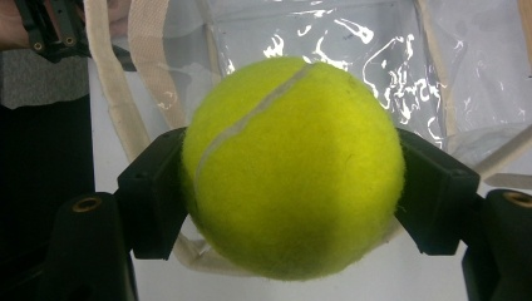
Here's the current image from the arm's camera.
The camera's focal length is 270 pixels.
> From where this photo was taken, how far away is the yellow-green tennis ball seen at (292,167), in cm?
about 6.9 cm
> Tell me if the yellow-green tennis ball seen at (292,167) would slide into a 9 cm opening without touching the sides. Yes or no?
yes
